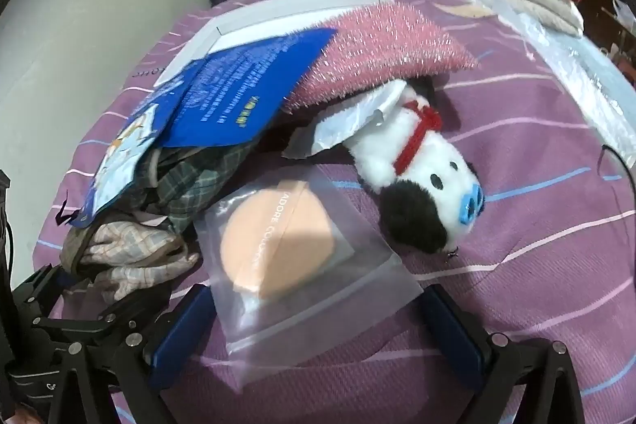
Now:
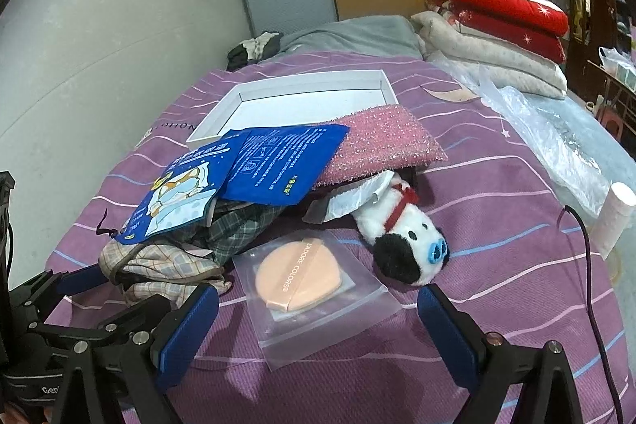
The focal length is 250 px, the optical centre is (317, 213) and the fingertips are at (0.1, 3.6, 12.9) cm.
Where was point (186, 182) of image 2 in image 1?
[132, 136]
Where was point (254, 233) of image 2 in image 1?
[216, 183]
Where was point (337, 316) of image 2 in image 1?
[331, 303]
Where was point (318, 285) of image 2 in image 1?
[303, 256]
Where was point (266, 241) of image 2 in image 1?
[235, 190]
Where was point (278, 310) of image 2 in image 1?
[250, 296]
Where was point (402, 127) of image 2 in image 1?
[412, 24]
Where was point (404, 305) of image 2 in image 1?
[423, 278]
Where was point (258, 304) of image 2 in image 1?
[225, 288]
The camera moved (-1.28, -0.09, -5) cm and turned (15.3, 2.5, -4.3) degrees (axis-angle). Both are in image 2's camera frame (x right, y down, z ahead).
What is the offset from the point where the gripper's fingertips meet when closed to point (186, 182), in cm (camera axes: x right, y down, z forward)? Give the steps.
Match in image 1: (132, 136)
Lens distortion: too large to triangulate
Depth by eye ≈ 16.2 cm
Right of the camera ≈ -9.4 cm
Down from the camera ≈ -2.2 cm
From the fingertips = (right, down, depth) - fingertips = (-9.4, -2.2, 16.2) - (0.1, 3.6, 12.9) = (-9.5, -5.8, 3.3) cm
Between the fingers? no
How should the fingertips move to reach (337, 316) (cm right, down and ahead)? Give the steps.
Match in image 1: (331, 303)
Lens distortion: small
Without the rotation = (331, 303) rotated by (-15.3, -2.5, 4.3) degrees = (311, 389)
Parallax in y = 389 - 316 = 73 px
Pixels from centre = 389 - 213 = 176 px
Depth = (focal length · move down - pixels from centre · move ahead) / parallax = (250 · (-0.09) - 176 · (-5)) / 73 = (-22.5 - (-880)) / 73 = 857.5 / 73 = 11.7 cm
Right of the camera ≈ 1.1 cm
Down from the camera ≈ 5.1 cm
From the fingertips = (right, down, depth) - fingertips = (1.1, 5.1, 11.7) - (0.1, 3.6, 12.9) = (1.0, 1.5, -1.2) cm
Between the fingers? maybe
